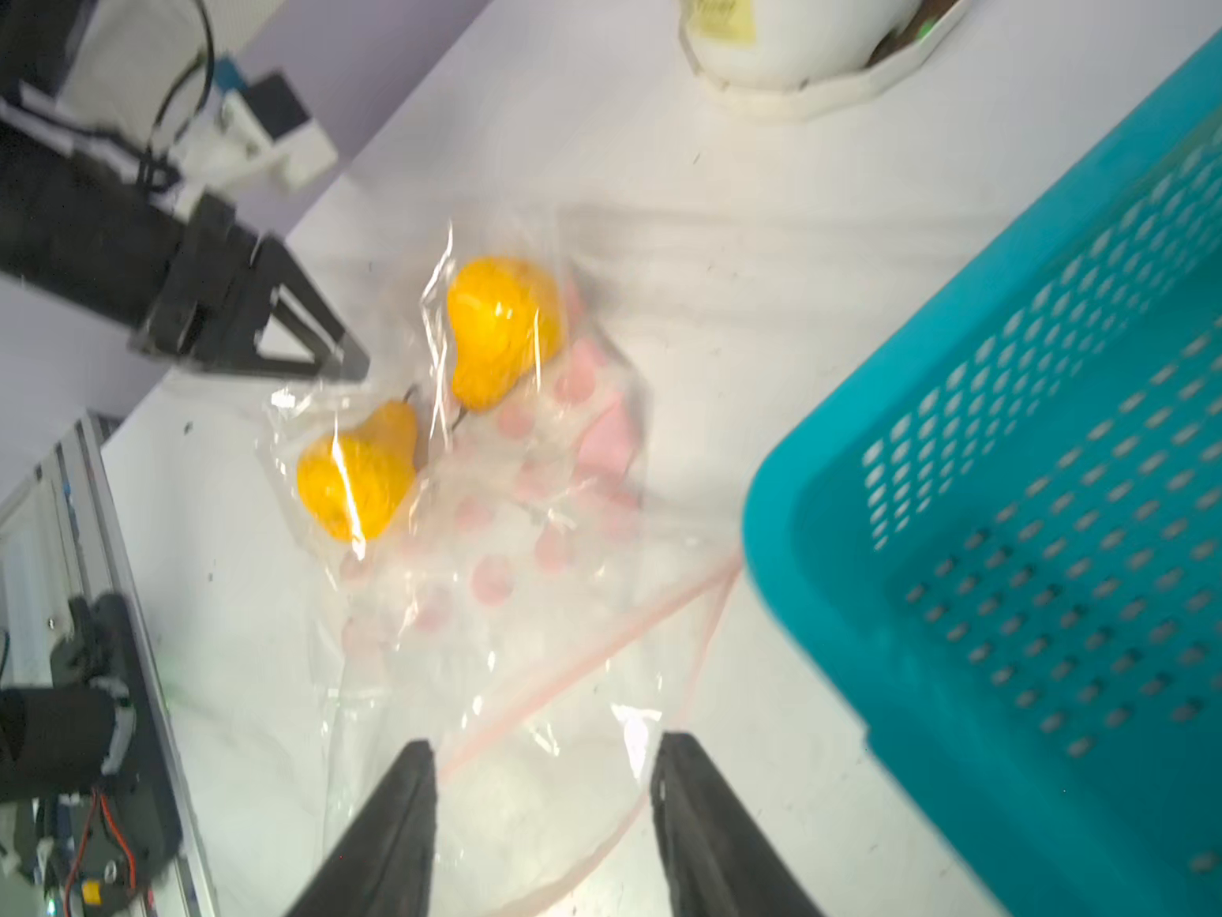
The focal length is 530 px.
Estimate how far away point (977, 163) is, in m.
0.26
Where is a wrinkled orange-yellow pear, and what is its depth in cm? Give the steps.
Location: (357, 471)
Edge pixels: (308, 508), (414, 453)
Span in the image = sqrt((414 - 308)**2 + (508 - 453)**2) = 119 px
True span ~ 6.7 cm
Depth = focal length * true span / span in the image = 530 * 6.7 / 119 = 29.8 cm
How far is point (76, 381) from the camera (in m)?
0.52
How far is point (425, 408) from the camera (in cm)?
35.6
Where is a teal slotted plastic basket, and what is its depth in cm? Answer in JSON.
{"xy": [1030, 518], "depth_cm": 20.9}
